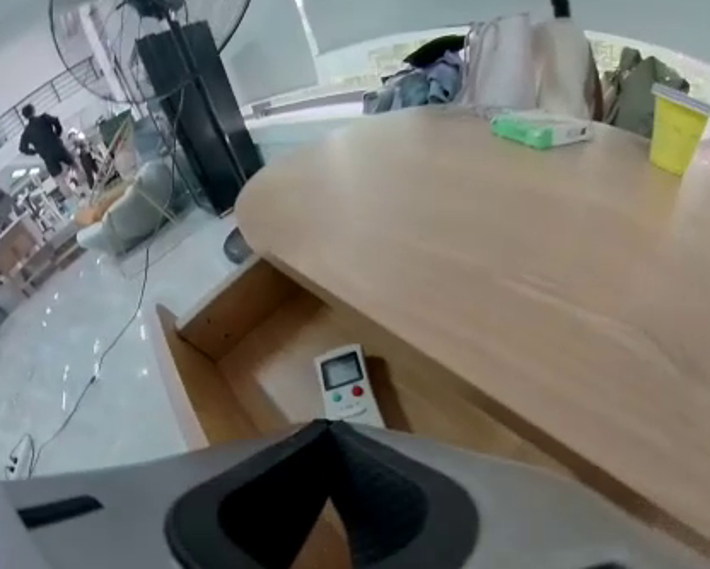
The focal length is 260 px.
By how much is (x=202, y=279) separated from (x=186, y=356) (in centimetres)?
97.7

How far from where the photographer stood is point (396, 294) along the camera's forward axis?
118 mm

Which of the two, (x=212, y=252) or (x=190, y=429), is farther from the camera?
(x=212, y=252)

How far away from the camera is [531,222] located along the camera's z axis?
0.139 meters

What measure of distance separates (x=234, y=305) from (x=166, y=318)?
68 millimetres

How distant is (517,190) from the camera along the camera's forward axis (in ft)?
0.551

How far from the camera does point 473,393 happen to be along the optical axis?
3.34 inches

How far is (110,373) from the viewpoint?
70.8 cm

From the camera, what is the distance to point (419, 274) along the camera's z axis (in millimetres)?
126

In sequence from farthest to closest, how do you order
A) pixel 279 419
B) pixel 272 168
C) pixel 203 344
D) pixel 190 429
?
pixel 272 168 > pixel 203 344 > pixel 279 419 > pixel 190 429

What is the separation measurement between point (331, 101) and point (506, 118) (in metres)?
1.222

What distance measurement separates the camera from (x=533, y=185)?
0.171 meters

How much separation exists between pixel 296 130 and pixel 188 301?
0.894 metres

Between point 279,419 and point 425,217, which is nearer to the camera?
point 425,217

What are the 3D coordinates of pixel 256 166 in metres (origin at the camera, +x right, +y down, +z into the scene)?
(-0.599, -0.741, 1.449)

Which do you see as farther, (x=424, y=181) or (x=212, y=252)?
(x=212, y=252)

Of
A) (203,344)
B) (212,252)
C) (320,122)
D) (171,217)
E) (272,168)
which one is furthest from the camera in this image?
(171,217)

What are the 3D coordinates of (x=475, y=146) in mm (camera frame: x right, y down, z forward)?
(129, -146, 245)

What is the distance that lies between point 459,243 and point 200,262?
125.9cm

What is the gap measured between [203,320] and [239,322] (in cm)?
3.7

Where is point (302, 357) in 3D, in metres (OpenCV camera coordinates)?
(-0.048, 0.069, 0.231)

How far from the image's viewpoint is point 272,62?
107.7cm

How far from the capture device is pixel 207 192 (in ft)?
4.237
